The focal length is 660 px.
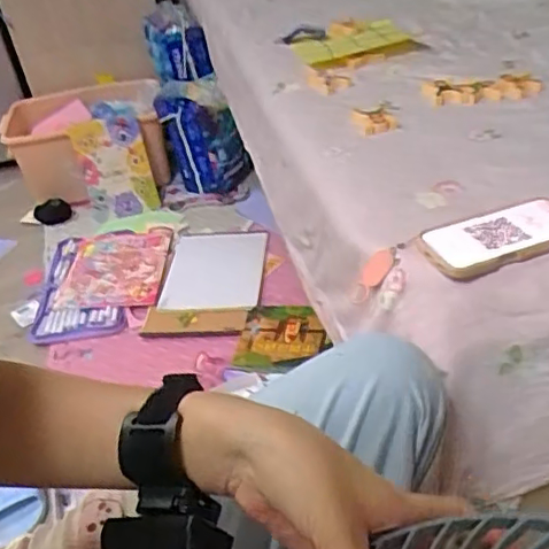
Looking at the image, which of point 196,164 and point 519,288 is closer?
point 519,288

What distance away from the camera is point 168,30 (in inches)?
68.87

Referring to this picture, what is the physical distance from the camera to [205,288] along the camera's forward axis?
1.666 metres

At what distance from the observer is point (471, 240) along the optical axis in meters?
0.631

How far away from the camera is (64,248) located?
1.616 metres

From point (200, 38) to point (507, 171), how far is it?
1.183 meters

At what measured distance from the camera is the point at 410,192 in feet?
2.348

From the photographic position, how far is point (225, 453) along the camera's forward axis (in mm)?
329

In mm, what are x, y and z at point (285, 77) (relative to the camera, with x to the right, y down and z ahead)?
(18, -320, 1079)

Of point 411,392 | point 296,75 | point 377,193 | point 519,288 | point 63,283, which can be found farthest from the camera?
point 63,283

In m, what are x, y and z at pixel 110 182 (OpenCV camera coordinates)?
(-0.414, -0.234, 1.696)

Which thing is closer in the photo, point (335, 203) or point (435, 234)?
point (435, 234)

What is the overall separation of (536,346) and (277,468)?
1.265ft

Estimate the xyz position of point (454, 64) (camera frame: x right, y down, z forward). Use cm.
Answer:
(28.8, -33.6, 105.5)

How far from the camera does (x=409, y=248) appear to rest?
2.091 feet

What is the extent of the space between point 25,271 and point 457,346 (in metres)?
1.280

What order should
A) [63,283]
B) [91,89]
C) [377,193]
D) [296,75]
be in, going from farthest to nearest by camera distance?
[91,89]
[63,283]
[296,75]
[377,193]

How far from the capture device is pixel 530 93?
90.3 centimetres

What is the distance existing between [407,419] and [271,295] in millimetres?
931

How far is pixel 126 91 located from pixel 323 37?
835mm

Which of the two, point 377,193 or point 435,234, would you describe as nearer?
point 435,234

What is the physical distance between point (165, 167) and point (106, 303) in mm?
559

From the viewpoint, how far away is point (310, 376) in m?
0.530
